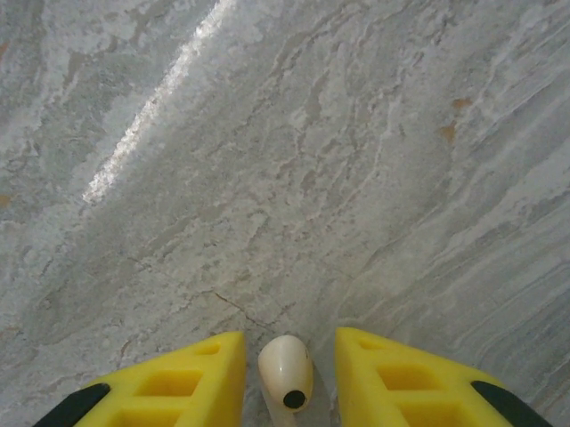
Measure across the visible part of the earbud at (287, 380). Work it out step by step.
Actual span: about 1.3 cm
Endpoints: (261, 382), (311, 380)
Span in the image = sqrt((311 - 261)^2 + (382 - 380)^2) = 50 px
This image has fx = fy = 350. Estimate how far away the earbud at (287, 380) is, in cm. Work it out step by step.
Depth = focal length * actual span / span in the image = 350 * 1.3 / 50 = 9.1 cm
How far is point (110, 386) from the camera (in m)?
0.064
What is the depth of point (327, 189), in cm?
9.2
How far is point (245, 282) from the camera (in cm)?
9.7
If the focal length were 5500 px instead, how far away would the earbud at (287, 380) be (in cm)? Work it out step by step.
Depth = focal length * actual span / span in the image = 5500 * 1.3 / 50 = 143.0 cm
